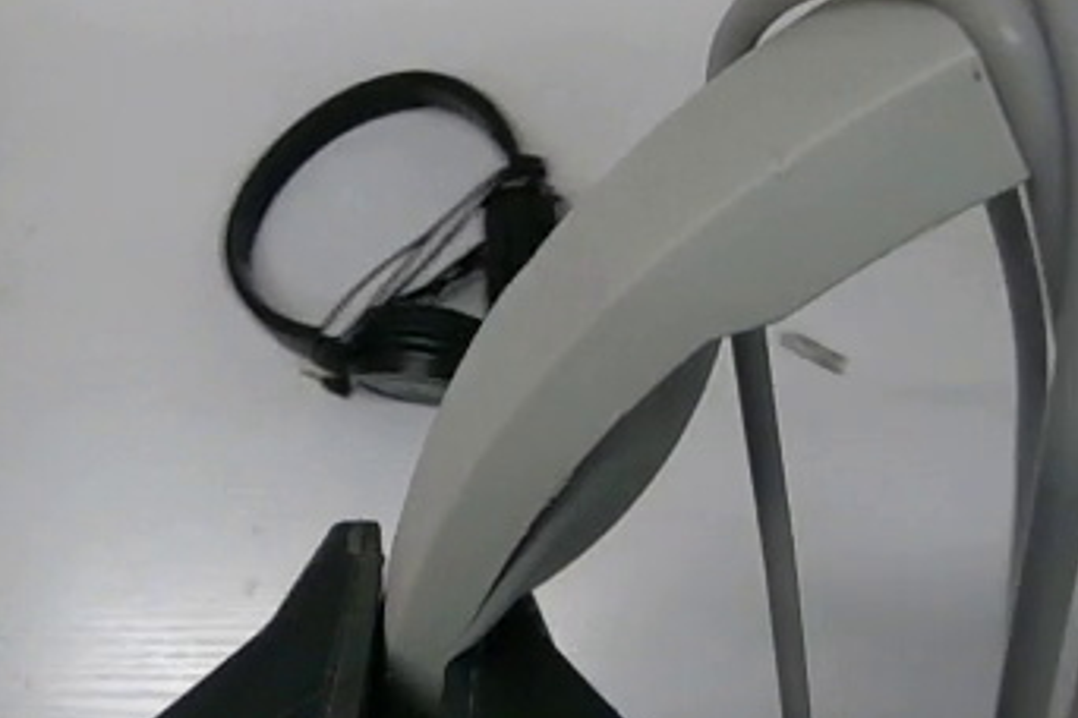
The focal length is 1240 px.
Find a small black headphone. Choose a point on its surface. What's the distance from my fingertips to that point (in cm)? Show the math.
Where the fingertips would meet: pixel (428, 559), depth ≈ 14.9 cm
Small black headphone: pixel (405, 338), depth ≈ 52.4 cm
Ahead = object depth - fingertip depth = 52.4 - 14.9 = 37.5 cm
Right of the fingertips ≈ -2.5 cm
Down from the fingertips ≈ -5.1 cm
Total distance = √(ahead² + right² + down²) = √(37.5² + (-2.5)² + (-5.1)²) = 37.9 cm
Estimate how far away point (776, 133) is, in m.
0.082
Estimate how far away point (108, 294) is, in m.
0.604
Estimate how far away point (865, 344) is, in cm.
57.0
